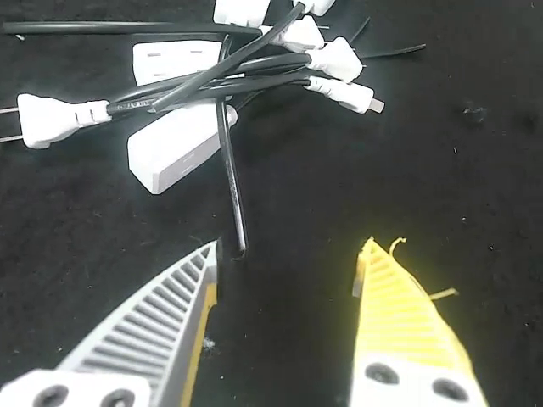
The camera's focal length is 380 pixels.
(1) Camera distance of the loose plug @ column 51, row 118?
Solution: About 17.5 cm
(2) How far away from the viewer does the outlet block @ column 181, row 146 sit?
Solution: About 17.4 cm
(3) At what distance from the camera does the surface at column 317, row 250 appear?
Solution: About 20.0 cm
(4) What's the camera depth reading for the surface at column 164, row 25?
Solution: About 21.6 cm
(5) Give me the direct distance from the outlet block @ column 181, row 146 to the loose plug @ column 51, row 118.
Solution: About 6.1 cm
